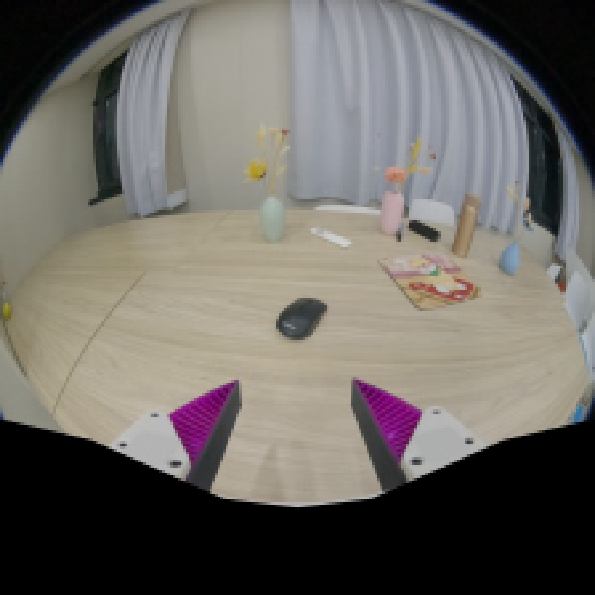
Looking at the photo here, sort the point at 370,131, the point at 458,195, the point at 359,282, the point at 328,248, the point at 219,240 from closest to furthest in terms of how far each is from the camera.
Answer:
the point at 359,282, the point at 328,248, the point at 219,240, the point at 370,131, the point at 458,195

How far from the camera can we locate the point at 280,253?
0.61m

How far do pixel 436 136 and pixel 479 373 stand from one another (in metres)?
1.29

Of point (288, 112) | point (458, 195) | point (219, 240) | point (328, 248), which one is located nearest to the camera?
point (328, 248)

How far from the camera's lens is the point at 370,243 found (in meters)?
0.66

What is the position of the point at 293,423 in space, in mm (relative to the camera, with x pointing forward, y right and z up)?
(270, -6, -165)

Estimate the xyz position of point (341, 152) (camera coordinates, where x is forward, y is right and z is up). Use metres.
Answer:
(1.042, 0.229, 0.759)

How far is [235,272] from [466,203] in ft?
2.31

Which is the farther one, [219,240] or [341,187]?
[341,187]

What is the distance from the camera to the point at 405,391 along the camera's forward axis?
298 millimetres

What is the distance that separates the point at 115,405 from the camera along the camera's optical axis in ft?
0.83

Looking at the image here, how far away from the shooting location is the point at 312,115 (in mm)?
890

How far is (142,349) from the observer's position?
1.150 feet

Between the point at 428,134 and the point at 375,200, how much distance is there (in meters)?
0.55

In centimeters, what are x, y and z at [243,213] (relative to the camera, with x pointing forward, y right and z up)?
(87.8, -22.0, 33.3)

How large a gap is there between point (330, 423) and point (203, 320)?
0.962 feet

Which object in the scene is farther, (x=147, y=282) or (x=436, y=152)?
(x=436, y=152)

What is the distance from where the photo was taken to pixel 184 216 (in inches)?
35.66

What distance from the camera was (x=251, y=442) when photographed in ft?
0.81

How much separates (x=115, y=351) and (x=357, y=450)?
0.45 meters

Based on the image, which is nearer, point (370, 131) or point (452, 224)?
point (370, 131)

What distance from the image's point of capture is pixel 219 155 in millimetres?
1103

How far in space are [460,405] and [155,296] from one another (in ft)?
2.12
